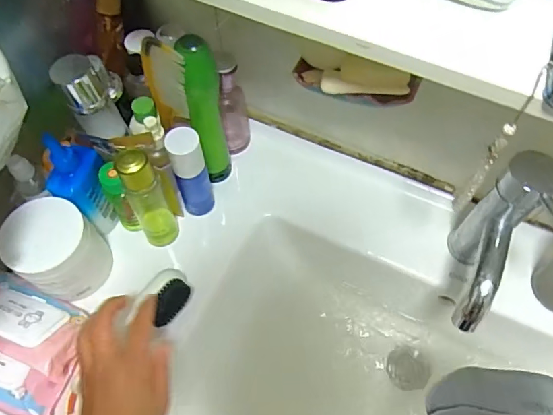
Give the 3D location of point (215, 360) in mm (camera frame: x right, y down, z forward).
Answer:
(-76, 191, 581)

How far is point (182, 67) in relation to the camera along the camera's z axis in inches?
18.07

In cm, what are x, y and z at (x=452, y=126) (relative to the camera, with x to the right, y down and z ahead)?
(20.8, -9.6, 54.7)

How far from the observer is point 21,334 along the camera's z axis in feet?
1.564

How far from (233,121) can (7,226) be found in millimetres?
301

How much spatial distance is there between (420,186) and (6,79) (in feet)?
1.572

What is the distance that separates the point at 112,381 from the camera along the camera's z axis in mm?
410

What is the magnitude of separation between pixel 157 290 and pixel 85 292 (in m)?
0.098

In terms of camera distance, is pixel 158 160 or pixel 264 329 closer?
pixel 158 160

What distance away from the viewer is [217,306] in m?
0.598

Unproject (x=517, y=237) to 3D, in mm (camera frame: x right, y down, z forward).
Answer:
(303, 38, 584)

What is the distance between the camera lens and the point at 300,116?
63.8 centimetres

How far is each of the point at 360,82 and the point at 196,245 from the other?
1.353 feet

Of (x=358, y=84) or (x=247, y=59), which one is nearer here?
(x=358, y=84)

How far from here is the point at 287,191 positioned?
27.27 inches

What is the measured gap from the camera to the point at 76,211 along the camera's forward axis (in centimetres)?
50.7

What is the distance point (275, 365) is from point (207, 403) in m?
0.105

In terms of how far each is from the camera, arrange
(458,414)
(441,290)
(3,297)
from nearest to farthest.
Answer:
(458,414), (3,297), (441,290)

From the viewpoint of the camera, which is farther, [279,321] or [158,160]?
[279,321]

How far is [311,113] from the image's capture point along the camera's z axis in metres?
0.625

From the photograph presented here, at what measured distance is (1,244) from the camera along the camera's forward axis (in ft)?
1.599

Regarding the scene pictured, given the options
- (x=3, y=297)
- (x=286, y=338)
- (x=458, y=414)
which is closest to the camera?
(x=458, y=414)

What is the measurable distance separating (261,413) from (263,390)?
0.028m
